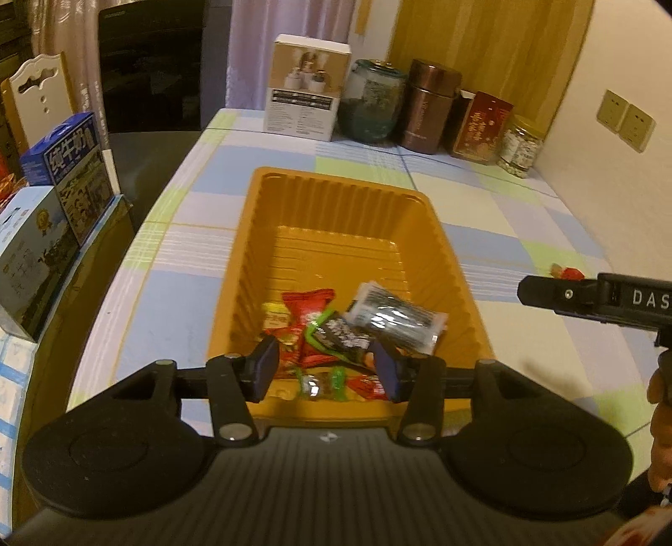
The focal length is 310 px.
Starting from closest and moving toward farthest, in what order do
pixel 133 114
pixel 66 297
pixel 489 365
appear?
pixel 489 365 < pixel 66 297 < pixel 133 114

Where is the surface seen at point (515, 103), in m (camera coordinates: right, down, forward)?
(0.478, -0.412, 0.616)

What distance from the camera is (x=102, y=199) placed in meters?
0.69

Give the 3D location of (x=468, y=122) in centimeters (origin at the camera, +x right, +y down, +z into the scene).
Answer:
(30.2, -30.5, 57.3)

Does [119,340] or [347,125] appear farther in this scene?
[347,125]

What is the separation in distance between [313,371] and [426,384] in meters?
0.18

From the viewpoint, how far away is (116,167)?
2.486 feet

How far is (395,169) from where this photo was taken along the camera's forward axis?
1.795ft

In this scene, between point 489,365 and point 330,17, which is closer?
point 489,365

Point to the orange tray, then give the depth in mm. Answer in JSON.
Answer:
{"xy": [349, 202], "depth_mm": 366}

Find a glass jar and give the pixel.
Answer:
(372, 105)

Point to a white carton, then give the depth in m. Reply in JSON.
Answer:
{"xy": [307, 88], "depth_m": 0.492}

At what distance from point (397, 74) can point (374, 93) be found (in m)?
0.06

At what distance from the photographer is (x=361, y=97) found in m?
0.54

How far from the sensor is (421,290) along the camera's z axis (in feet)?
1.06

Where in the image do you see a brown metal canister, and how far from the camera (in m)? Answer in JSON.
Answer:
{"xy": [431, 109], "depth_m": 0.553}

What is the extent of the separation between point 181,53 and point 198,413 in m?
0.75

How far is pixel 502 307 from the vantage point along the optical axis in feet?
1.14

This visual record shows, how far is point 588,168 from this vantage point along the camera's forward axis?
53.8 centimetres

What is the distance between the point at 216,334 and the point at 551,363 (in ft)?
1.20

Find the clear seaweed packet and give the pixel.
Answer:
[395,317]

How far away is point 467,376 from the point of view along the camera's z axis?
0.09 metres
